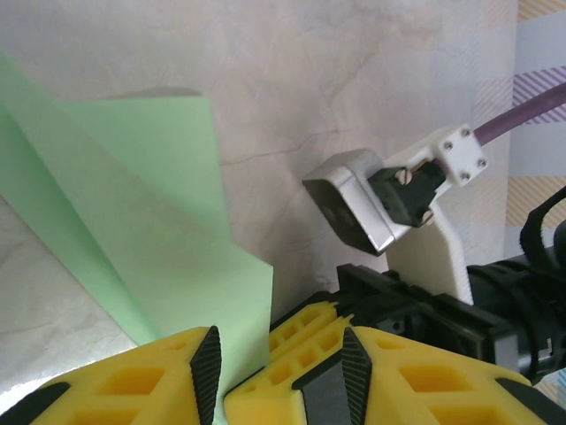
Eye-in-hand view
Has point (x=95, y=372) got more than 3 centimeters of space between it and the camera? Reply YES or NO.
YES
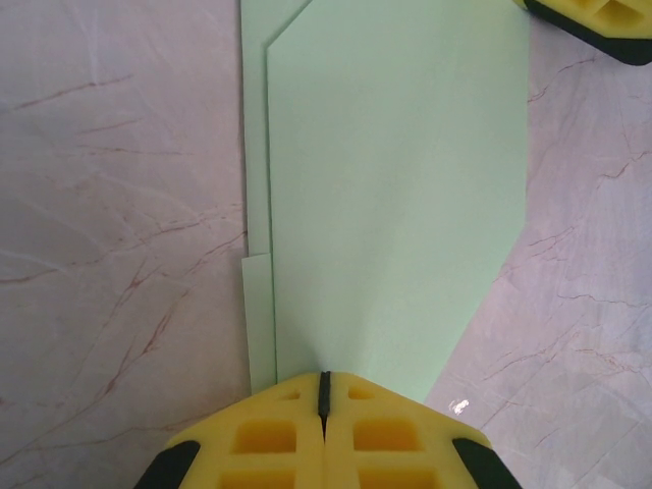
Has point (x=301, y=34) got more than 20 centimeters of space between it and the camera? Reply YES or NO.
NO
